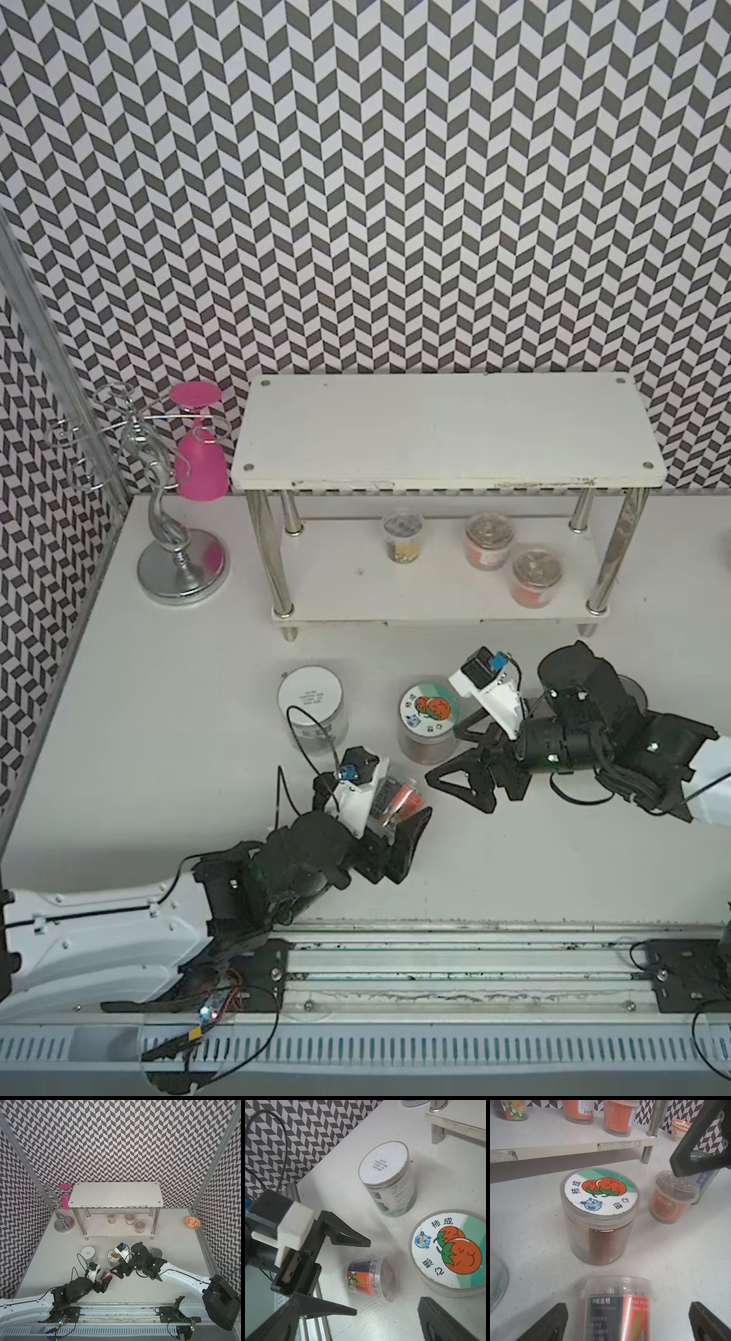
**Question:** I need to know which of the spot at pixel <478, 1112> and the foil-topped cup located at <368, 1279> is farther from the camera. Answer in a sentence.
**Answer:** When the spot at pixel <478, 1112> and the foil-topped cup located at <368, 1279> are compared by camera distance, the farther is the spot at pixel <478, 1112>.

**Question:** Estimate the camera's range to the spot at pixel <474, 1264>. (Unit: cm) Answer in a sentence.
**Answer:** Along the camera's viewing axis, the spot at pixel <474, 1264> is 13.3 cm out.

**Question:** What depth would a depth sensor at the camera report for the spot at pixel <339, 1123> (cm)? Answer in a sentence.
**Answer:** From the lens, the spot at pixel <339, 1123> is about 52.5 cm away.

